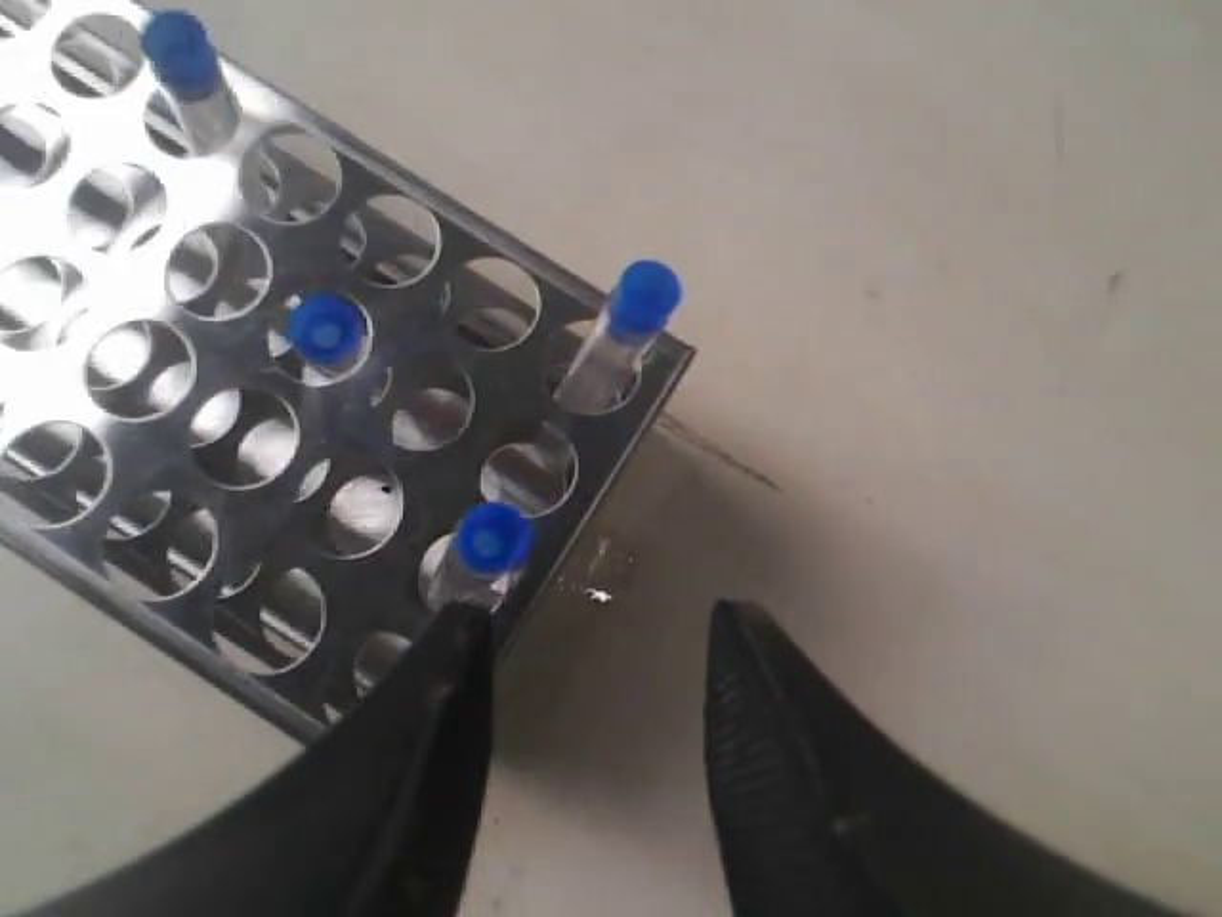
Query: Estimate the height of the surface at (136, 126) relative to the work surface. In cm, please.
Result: Measured up from the work surface, the surface at (136, 126) is at 8.6 centimeters.
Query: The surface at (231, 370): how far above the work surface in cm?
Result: Relative to the work surface, the height of the surface at (231, 370) is 8.5 centimeters.
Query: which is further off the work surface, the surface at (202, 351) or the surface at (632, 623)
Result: Of the surface at (202, 351) and the surface at (632, 623), the surface at (202, 351) is higher.
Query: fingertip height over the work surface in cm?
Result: To bring its tips level with the work surface, the hand must descend 15.5 centimeters.
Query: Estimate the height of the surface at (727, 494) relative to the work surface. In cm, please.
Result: The surface at (727, 494) is 0.0 centimeters above the work surface.
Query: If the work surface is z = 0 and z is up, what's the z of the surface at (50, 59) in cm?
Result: Measured up from the work surface, the surface at (50, 59) is at 8.5 centimeters.
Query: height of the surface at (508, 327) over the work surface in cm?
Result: The surface at (508, 327) is 8.2 centimeters above the work surface.
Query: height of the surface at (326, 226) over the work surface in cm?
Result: Relative to the work surface, the height of the surface at (326, 226) is 8.6 centimeters.
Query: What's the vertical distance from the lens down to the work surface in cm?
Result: The camera is 27.9 centimeters above the work surface.
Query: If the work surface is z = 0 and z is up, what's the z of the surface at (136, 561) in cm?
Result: Measured up from the work surface, the surface at (136, 561) is at 8.3 centimeters.
